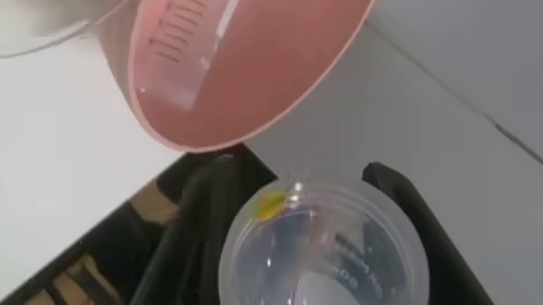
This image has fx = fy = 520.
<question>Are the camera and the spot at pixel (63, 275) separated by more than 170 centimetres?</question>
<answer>Nope.</answer>
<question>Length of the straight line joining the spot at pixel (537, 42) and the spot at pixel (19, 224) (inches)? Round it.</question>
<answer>About 13 inches apart.</answer>
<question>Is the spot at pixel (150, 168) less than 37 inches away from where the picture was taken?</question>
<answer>Yep.</answer>
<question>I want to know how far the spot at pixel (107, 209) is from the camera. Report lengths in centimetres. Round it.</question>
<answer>That's 37 centimetres.</answer>
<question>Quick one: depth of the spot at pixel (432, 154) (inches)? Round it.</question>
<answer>It's roughly 18 inches from the lens.</answer>
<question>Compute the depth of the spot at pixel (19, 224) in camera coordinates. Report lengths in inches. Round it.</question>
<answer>It's about 12 inches away.</answer>
